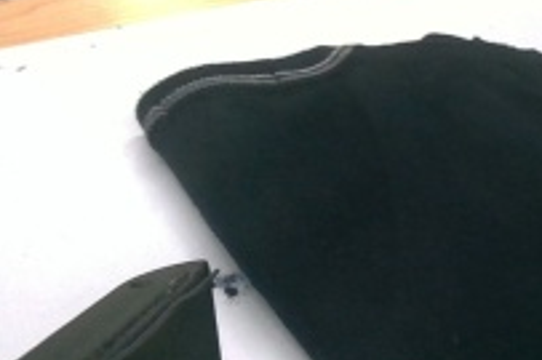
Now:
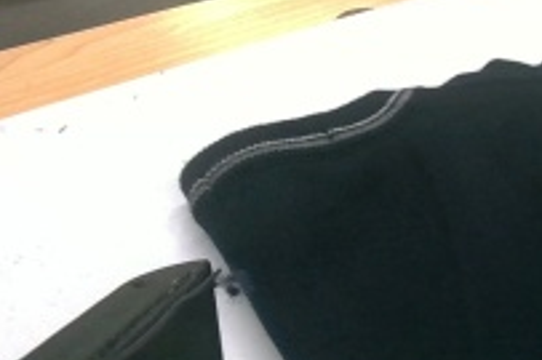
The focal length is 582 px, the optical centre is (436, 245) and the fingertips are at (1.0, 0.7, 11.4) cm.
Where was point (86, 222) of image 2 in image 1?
[45, 146]
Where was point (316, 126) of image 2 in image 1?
[264, 68]
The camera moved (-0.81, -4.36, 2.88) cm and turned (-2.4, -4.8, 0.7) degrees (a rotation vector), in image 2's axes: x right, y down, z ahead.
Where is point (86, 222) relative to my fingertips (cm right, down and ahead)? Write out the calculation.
Match in image 1: (45, 146)
Lens distortion: small
With the camera's turn undone = (45, 146) rotated by (2.4, 4.8, -0.7) degrees = (108, 131)
Disparity in y = 131 - 222 = -91 px
Pixels from centre = 131 - 245 = -114 px
Depth = (focal length * move down - pixels from centre * move ahead) / disparity = (582 * (-4.36) - (-114) * 2.88) / (-91) = (-2537.52 - (-328.32)) / (-91) = -2209.2 / (-91) = 24.3 cm
Right of the camera = (x - centre x) * depth / focal length = (86 - 436) * 24.3 / 582 = -14.6 cm
Down from the camera = (y - centre y) * depth / focal length = (222 - 245) * 24.3 / 582 = -1.0 cm
Offset = (right, down, depth) - fingertips = (-14.6, -1.0, 24.3) - (1.0, 0.7, 11.4) = (-15.6, -1.7, 12.9) cm
Between the fingers? no
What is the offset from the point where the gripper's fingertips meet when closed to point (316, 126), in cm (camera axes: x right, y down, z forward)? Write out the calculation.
Match in image 1: (264, 68)
Lens distortion: small
With the camera's turn undone = (264, 68) rotated by (2.4, 4.8, -0.7) degrees = (312, 47)
Disparity in y = 47 - 126 = -79 px
Pixels from centre = 47 - 245 = -198 px
Depth = (focal length * move down - pixels from centre * move ahead) / disparity = (582 * (-4.36) - (-198) * 2.88) / (-79) = (-2537.52 - (-570.24)) / (-79) = -1967.28 / (-79) = 24.9 cm
Right of the camera = (x - centre x) * depth / focal length = (316 - 436) * 24.9 / 582 = -5.1 cm
Down from the camera = (y - centre y) * depth / focal length = (126 - 245) * 24.9 / 582 = -5.1 cm
Offset = (right, down, depth) - fingertips = (-5.1, -5.1, 24.9) - (1.0, 0.7, 11.4) = (-6.1, -5.8, 13.5) cm
Between the fingers? no
